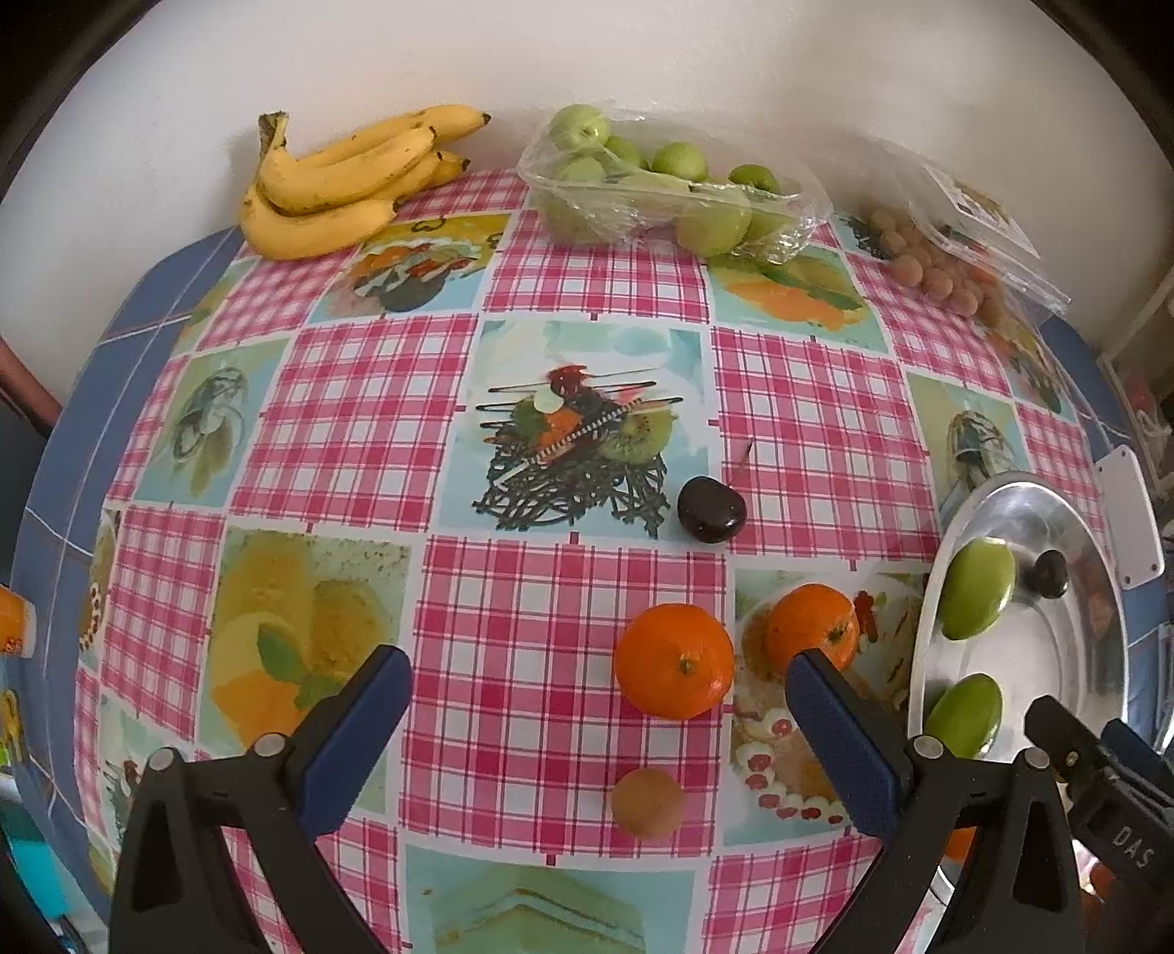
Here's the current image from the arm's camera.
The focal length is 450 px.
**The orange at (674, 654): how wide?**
roughly 1.6 in

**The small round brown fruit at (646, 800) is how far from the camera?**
roughly 5.1 in

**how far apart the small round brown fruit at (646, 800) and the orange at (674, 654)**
roughly 2.1 in

